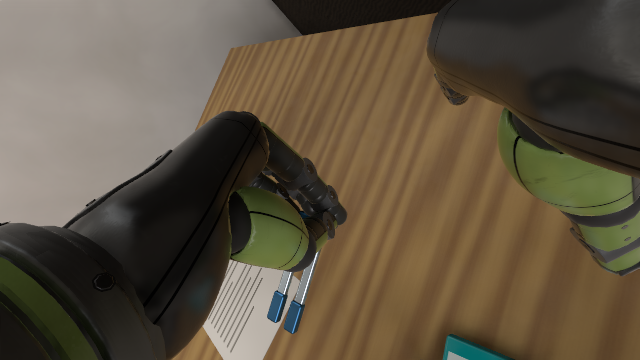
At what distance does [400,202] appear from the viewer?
445mm

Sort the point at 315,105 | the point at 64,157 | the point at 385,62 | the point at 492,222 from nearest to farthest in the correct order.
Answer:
the point at 492,222, the point at 385,62, the point at 315,105, the point at 64,157

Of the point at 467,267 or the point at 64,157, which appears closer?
the point at 467,267

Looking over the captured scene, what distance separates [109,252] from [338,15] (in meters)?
1.428

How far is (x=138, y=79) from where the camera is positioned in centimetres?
99.5

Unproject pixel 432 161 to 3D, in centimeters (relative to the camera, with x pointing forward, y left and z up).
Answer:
(43.6, -17.4, 2.9)

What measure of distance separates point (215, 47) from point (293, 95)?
0.712 m

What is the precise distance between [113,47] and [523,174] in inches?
47.34

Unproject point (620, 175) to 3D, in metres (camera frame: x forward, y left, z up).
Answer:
(0.071, -0.076, 0.001)

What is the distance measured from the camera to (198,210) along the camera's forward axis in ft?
0.265

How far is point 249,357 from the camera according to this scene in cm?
51.7

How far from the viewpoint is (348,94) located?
0.579 meters

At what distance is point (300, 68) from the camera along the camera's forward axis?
697 millimetres

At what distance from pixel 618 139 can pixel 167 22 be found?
1.286 metres

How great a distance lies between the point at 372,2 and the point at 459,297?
45.43 inches

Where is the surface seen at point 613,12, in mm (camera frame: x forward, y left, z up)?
(40, -42, 24)

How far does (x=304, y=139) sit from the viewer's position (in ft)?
2.008

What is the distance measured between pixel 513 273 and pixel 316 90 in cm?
49.8

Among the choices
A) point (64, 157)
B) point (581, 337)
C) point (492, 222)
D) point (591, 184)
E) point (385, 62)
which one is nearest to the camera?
point (591, 184)

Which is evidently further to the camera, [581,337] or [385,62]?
[385,62]

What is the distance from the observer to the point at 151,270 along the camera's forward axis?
66 millimetres

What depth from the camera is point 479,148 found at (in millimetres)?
403
